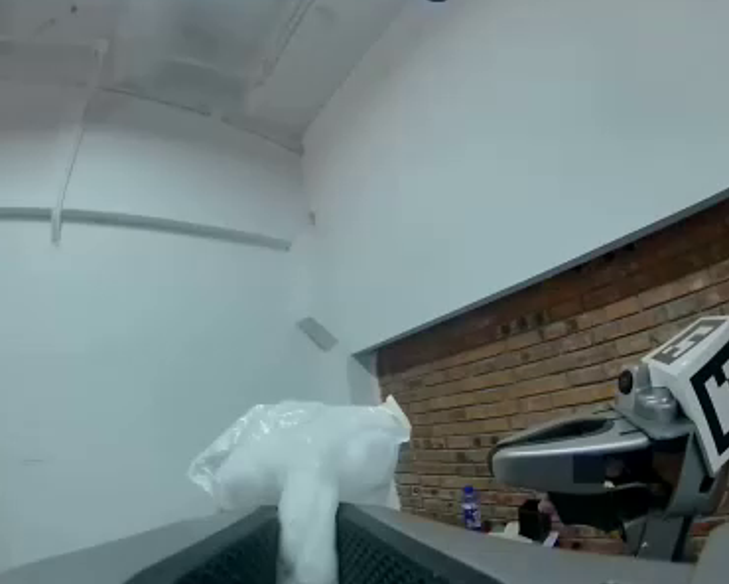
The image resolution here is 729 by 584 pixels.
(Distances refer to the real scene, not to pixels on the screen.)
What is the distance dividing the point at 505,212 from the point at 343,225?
99.8 cm

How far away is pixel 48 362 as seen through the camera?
81.6 cm

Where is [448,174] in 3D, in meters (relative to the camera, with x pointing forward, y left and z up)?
(1.427, -0.397, 0.556)

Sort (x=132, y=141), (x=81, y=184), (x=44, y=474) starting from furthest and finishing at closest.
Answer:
(x=132, y=141), (x=81, y=184), (x=44, y=474)

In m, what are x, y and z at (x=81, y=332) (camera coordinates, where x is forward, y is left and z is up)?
(0.965, 1.245, -0.114)

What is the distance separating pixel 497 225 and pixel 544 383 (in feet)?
2.153

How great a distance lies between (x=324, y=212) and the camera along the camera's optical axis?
2.107m

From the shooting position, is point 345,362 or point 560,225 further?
point 345,362

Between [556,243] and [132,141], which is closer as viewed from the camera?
[556,243]

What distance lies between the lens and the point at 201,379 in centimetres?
125.1

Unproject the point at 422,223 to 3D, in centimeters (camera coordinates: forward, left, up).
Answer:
(149.8, -28.4, 33.3)

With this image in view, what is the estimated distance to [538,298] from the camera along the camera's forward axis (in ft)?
3.955

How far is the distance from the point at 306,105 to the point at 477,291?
6.710ft

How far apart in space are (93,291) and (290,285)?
44.03 inches

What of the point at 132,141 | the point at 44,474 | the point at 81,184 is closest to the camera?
the point at 44,474

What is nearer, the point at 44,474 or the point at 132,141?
the point at 44,474

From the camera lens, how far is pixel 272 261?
1847 millimetres

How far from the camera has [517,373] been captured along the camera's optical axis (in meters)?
1.210

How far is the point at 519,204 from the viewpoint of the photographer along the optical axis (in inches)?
46.23

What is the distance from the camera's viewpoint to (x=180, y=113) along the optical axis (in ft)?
5.944

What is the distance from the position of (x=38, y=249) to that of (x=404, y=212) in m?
1.847

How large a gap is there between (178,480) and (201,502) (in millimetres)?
155

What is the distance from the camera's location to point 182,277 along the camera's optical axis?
140.9 cm
